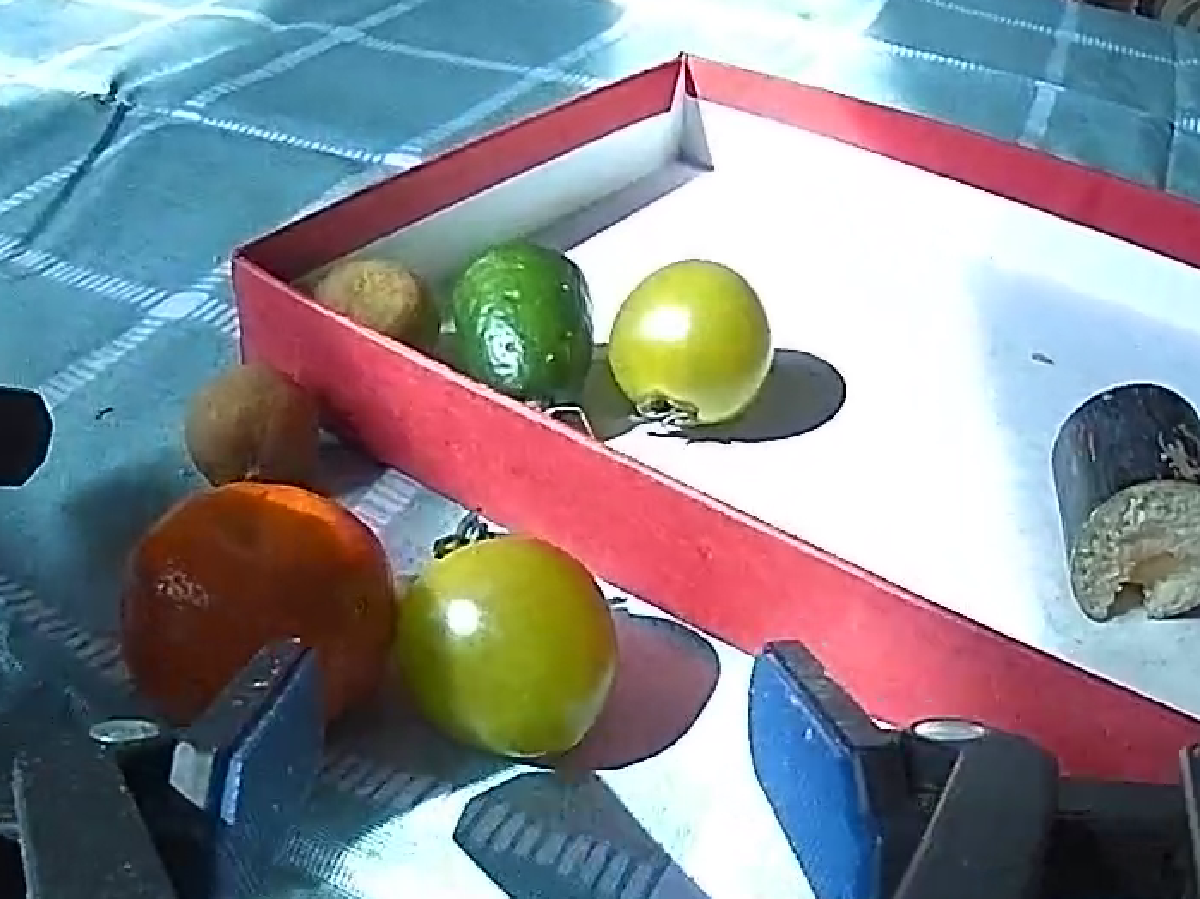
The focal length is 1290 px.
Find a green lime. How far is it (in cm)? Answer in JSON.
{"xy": [524, 323], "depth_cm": 26.5}
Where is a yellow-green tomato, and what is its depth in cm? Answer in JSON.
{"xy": [505, 632], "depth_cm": 19.1}
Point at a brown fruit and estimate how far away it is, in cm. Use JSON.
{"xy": [248, 422], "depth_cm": 24.5}
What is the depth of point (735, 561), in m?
0.206
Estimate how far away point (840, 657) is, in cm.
20.2
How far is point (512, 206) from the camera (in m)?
0.343
